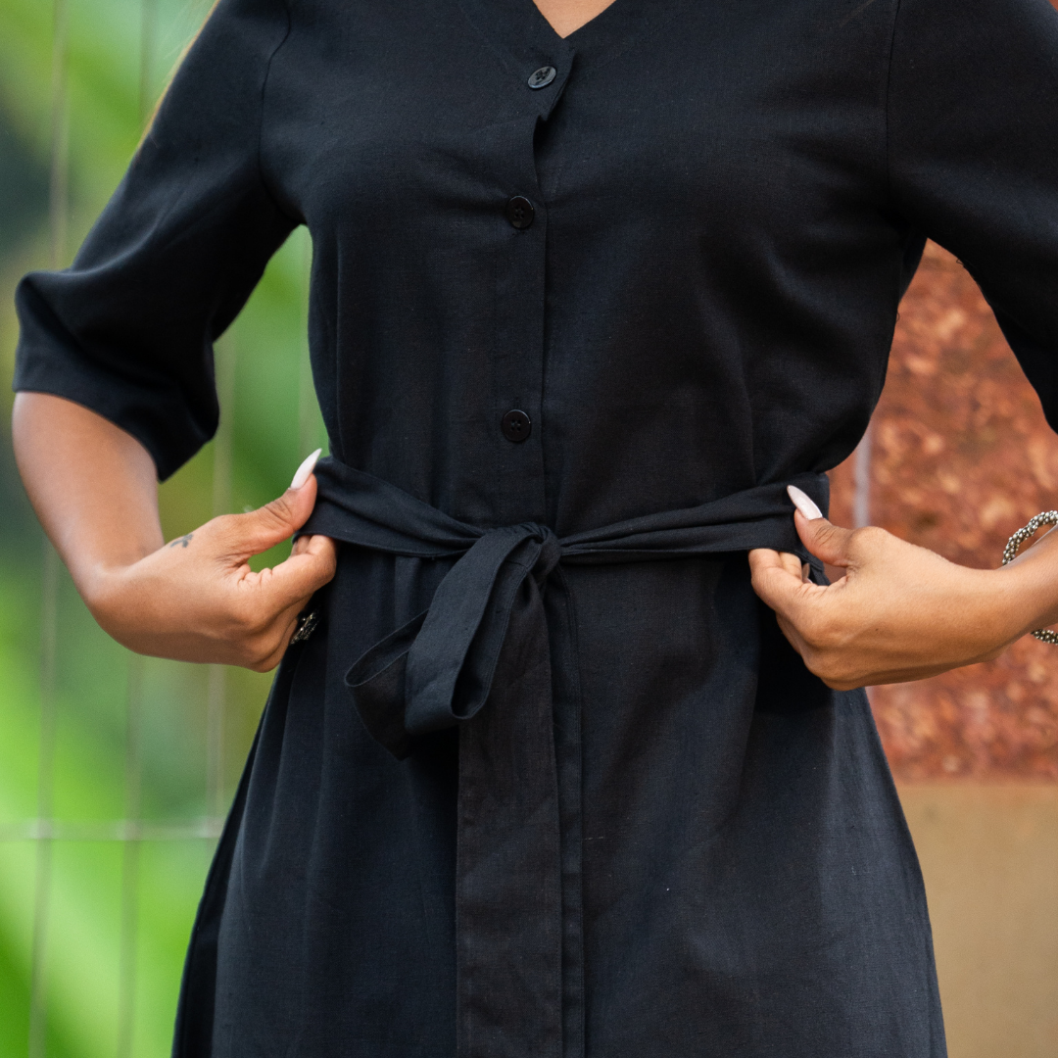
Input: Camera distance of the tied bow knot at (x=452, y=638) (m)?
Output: About 1.16 meters.
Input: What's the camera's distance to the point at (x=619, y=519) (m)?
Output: About 1.21 meters.
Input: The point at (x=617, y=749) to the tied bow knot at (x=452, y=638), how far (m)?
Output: About 0.13 meters.
